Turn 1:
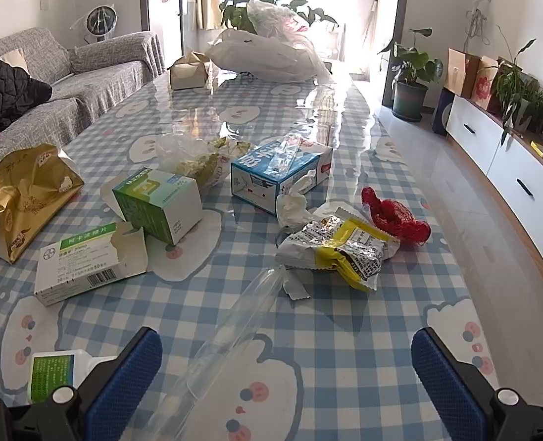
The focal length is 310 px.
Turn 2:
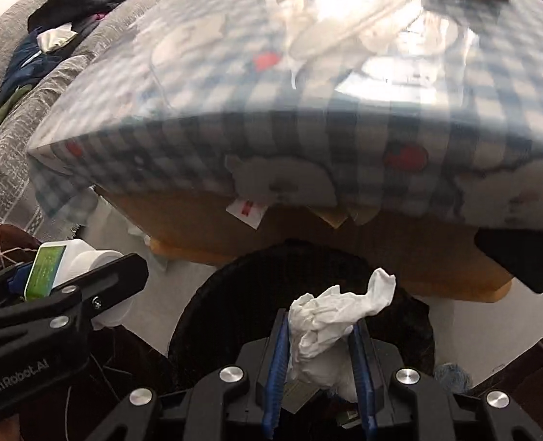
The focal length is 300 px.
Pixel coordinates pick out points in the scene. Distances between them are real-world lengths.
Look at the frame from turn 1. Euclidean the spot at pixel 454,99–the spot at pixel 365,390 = 1.897 m
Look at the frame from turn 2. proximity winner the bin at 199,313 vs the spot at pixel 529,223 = the spot at pixel 529,223
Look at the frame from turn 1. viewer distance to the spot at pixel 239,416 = 0.162 m
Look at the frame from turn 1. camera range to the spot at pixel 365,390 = 0.174 m
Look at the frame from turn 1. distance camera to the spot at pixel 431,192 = 1.267 m
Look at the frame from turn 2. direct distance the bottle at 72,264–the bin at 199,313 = 0.226 m
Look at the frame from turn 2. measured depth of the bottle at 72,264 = 0.122 m
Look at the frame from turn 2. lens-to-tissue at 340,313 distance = 0.093 m
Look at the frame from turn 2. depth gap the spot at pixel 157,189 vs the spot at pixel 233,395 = 0.190 m
